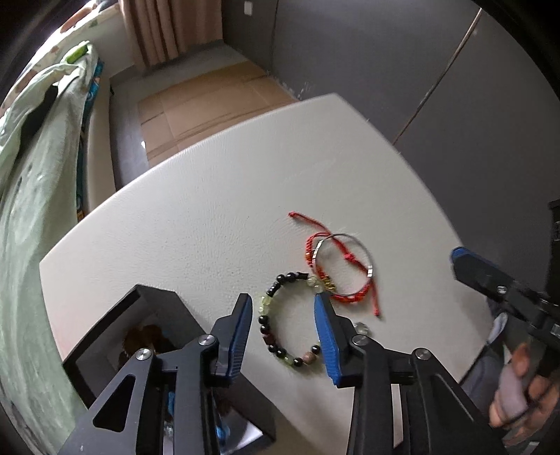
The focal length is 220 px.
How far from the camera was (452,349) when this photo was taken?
0.466ft

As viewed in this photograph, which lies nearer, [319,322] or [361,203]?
[319,322]

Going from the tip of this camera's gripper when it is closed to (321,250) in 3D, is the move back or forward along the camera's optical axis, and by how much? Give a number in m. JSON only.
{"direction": "forward", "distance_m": 0.033}

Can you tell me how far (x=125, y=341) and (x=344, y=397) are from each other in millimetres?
172

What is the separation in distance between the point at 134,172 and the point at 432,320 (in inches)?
35.98

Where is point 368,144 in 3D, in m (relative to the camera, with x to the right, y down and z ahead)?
(0.091, -0.103, 0.196)

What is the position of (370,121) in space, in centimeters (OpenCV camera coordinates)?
(27.6, -38.0, 55.3)

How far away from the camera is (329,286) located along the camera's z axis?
0.15 meters

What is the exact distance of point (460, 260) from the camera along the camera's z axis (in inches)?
3.84

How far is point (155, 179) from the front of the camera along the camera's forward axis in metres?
0.17

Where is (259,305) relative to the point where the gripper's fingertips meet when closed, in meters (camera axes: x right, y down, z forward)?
(-0.015, 0.009, 0.020)

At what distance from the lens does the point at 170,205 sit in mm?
164

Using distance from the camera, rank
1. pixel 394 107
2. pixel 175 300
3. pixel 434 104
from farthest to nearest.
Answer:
pixel 394 107
pixel 434 104
pixel 175 300

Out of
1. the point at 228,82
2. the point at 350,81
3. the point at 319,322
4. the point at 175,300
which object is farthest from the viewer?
the point at 228,82

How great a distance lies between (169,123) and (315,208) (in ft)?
2.88

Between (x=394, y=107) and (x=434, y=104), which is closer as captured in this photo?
(x=434, y=104)

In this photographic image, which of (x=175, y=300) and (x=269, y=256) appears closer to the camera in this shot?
(x=175, y=300)

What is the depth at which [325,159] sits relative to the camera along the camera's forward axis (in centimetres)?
18.7

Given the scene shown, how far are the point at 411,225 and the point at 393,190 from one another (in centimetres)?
3.7

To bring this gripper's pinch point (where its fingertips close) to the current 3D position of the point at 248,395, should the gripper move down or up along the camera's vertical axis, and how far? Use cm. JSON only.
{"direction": "down", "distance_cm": 5.9}

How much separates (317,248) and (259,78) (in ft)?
3.48

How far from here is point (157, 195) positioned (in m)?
0.17

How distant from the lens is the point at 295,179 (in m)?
0.18

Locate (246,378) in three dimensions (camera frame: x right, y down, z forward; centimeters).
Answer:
(-2.5, 9.7, 13.1)

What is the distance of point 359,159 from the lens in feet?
0.62

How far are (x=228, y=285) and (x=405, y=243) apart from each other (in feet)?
0.51

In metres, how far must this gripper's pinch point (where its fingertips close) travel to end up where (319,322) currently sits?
0.04
